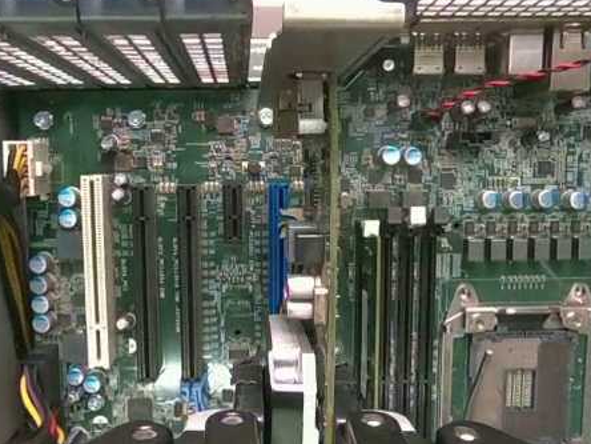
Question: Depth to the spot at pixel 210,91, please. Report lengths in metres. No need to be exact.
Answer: approx. 0.23 m

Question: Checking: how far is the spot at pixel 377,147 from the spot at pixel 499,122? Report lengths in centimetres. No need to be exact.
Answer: approx. 6 cm

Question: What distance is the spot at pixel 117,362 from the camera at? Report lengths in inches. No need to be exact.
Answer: approx. 9 in

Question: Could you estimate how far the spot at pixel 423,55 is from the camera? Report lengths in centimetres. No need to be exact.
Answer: approx. 22 cm

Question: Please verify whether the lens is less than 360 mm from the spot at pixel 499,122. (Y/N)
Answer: Y

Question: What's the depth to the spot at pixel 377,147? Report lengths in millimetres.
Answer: approx. 243 mm

